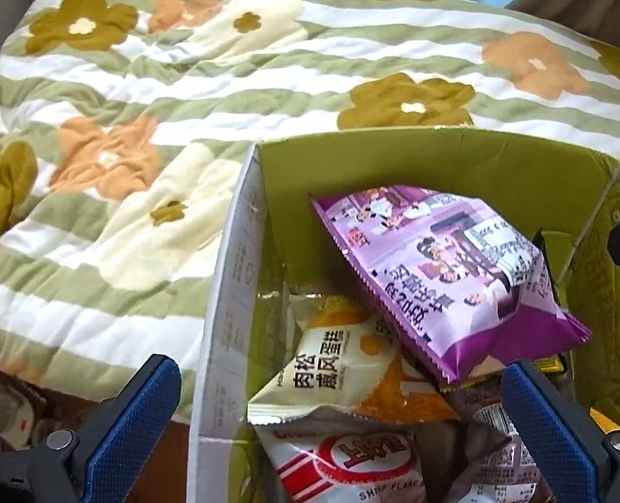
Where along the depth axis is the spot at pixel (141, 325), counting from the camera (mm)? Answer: 484mm
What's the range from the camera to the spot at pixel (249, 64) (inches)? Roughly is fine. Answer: 30in
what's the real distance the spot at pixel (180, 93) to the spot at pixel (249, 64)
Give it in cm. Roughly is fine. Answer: 16cm
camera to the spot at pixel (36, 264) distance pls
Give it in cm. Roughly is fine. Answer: 53cm
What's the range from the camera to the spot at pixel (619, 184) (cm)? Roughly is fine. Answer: 20cm
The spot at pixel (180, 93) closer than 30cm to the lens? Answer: Nope
